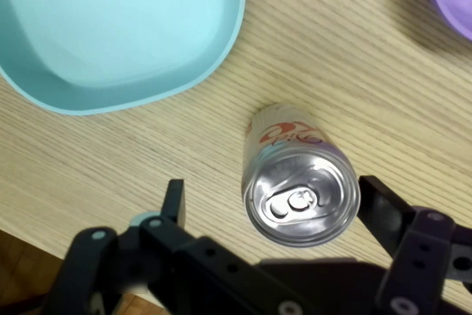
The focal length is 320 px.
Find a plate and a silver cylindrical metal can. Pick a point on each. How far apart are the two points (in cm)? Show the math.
Plate: pixel (98, 56), depth: about 24.4 cm
Silver cylindrical metal can: pixel (300, 187), depth: about 14.2 cm
Offset across the image: about 15.4 cm
Depth offset = 24.4 - 14.2 = 10.2 cm
Straight-line distance = sqrt(offset across the image^2 + depth offset^2) = sqrt(15.4^2 + 10.2^2) = 18.5 cm
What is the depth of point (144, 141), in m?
0.27
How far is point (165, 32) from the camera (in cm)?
23.3
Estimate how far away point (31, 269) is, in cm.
129.1
